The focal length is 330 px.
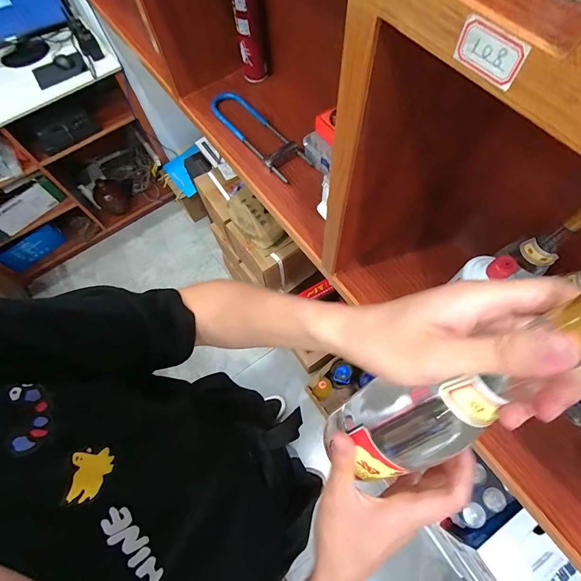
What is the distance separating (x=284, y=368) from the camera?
158.9cm

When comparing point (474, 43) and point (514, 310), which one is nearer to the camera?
point (514, 310)

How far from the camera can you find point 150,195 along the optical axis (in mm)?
1967

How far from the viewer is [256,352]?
1.638m

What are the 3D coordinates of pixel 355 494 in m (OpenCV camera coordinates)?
(0.051, 0.161, 0.255)

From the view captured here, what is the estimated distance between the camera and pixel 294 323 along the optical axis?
26.6cm

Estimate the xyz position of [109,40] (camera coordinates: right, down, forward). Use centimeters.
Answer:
(-76.0, -105.4, 138.4)

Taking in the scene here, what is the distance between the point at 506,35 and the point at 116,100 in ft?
5.419

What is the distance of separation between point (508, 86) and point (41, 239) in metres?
2.166

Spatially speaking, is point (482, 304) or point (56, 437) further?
point (56, 437)

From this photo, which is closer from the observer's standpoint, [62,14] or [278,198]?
[278,198]

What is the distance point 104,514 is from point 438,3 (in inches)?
14.69

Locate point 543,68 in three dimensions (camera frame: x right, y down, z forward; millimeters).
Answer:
(137, -120, 176)

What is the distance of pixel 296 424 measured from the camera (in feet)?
1.589

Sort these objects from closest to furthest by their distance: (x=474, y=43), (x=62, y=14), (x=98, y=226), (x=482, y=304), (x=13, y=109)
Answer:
(x=482, y=304) < (x=474, y=43) < (x=62, y=14) < (x=13, y=109) < (x=98, y=226)

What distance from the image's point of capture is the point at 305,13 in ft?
2.300

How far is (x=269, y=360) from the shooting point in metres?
1.617

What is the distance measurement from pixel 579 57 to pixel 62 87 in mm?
1757

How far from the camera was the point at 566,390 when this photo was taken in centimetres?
16.1

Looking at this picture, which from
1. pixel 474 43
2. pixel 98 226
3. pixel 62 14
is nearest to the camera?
pixel 474 43

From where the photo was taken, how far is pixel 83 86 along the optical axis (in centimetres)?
137.8

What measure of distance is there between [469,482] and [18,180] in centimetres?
193.1

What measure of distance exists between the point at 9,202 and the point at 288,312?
1846mm
